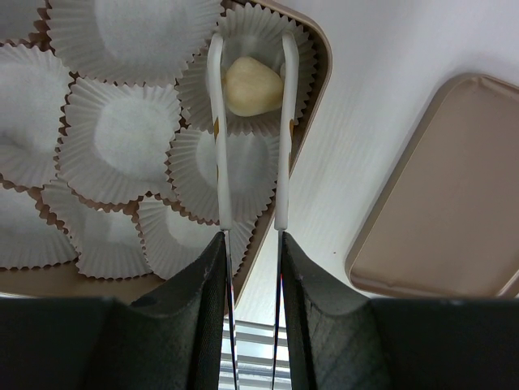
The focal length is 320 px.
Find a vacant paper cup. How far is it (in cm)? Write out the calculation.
Pixel: (35, 79)
Edge pixels: (36, 47), (36, 186)
Span in the image = 186 - 47 = 139 px
Physical span ~ 7.3 cm
Distance = focal length * physical span / span in the image = 320 * 7.3 / 139 = 16.8 cm
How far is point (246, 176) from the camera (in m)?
0.22
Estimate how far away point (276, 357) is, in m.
0.31
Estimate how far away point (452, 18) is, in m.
0.20
